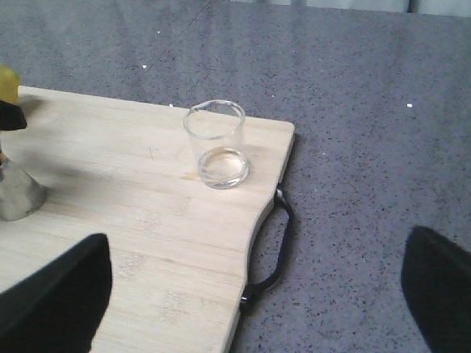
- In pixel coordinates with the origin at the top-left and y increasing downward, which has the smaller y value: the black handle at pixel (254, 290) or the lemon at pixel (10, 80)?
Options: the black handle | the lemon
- the lemon
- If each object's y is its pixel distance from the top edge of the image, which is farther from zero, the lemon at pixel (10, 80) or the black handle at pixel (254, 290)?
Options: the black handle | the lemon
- the black handle
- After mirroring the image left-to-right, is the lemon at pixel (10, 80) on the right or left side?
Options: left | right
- right
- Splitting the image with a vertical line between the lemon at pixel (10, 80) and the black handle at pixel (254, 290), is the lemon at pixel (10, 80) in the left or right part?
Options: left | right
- left
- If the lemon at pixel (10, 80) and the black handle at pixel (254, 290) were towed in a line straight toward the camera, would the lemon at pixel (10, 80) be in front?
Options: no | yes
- no
